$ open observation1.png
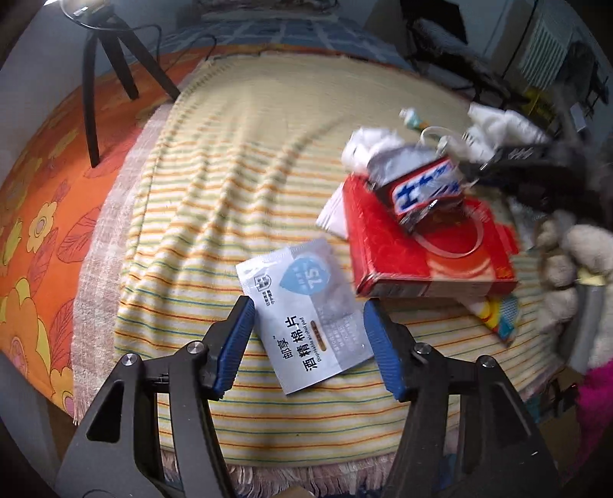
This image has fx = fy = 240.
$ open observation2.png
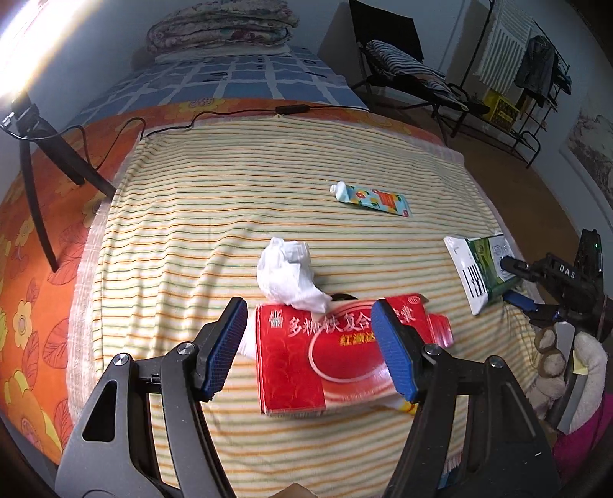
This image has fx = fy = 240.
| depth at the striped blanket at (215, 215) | 23 cm |
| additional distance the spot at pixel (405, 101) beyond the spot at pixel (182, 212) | 138 cm |
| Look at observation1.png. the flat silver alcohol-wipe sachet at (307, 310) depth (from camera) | 12 cm |
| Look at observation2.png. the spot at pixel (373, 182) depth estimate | 30 cm |
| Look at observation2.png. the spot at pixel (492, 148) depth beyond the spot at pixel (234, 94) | 113 cm |
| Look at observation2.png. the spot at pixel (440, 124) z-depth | 115 cm |
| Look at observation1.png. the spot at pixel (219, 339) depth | 8 cm |
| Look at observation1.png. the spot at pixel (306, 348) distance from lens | 12 cm |
